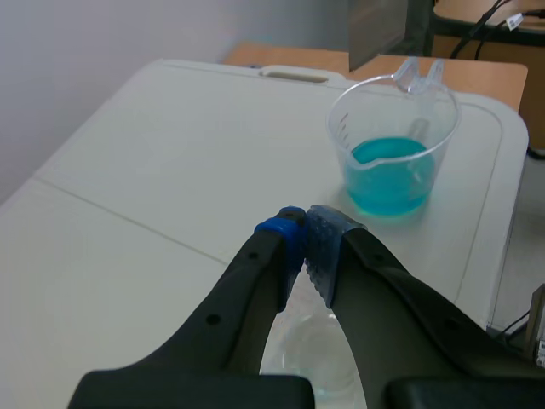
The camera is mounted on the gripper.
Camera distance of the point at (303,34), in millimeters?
1195 mm.
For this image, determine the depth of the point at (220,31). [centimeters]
83.2 cm.
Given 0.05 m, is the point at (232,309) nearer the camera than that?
No.
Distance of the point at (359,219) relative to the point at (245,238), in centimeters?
10.9 cm.
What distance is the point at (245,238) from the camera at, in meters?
0.324 m.
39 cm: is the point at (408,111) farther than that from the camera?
No.
